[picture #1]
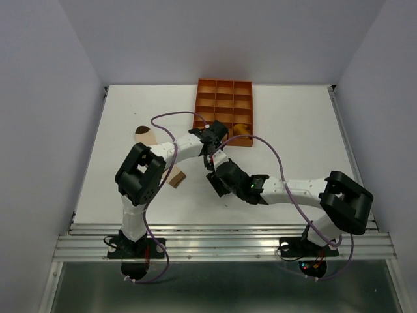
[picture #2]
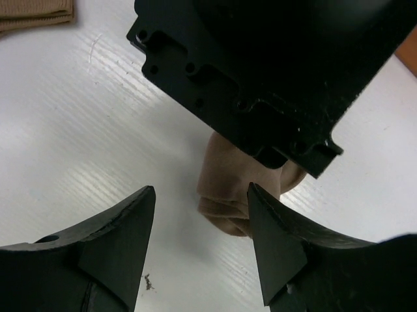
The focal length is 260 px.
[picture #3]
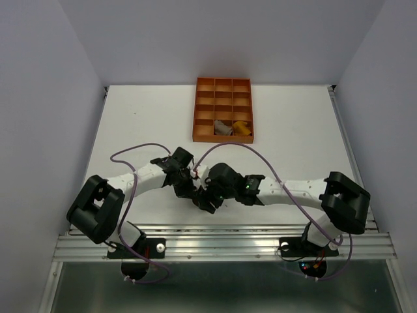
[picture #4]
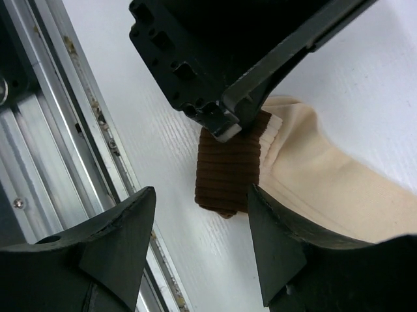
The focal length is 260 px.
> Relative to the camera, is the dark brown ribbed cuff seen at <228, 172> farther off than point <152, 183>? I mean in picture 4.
No
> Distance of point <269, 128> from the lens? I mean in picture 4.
181 mm
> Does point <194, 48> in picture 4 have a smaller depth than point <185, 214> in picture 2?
Yes
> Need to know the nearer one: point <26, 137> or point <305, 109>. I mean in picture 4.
Point <305, 109>
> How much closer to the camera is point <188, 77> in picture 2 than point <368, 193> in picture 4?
100 mm
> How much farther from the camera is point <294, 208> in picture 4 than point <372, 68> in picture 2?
130 mm
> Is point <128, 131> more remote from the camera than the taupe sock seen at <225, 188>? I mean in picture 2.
Yes
